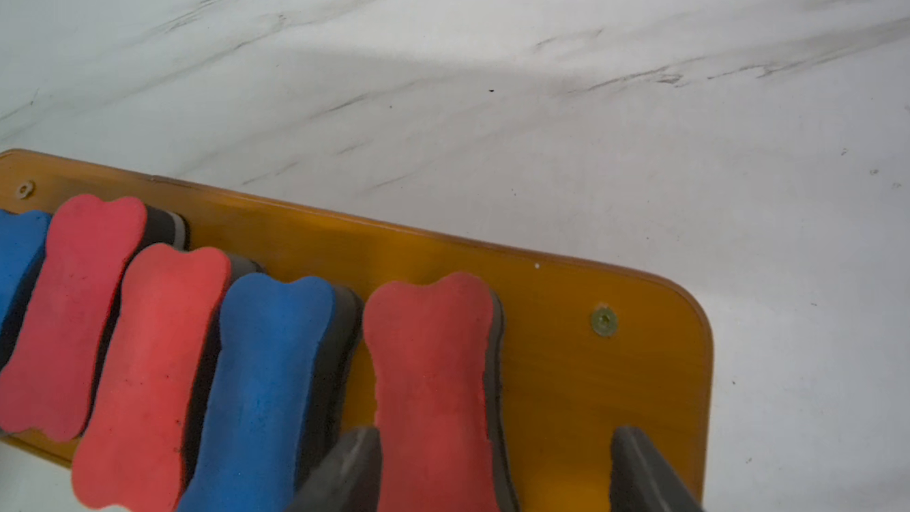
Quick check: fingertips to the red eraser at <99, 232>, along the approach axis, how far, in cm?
7.0 cm.

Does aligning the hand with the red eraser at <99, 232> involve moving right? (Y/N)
N.

